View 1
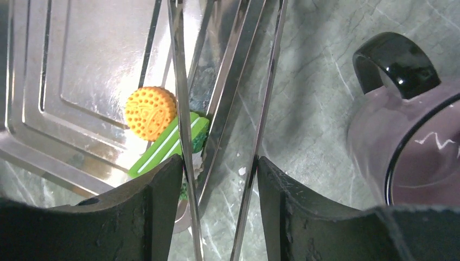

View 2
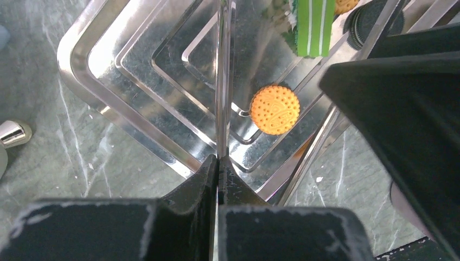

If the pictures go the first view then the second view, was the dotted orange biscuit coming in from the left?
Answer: yes
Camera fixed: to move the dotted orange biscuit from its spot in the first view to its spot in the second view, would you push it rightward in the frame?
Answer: yes
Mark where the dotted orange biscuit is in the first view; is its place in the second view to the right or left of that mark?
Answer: right
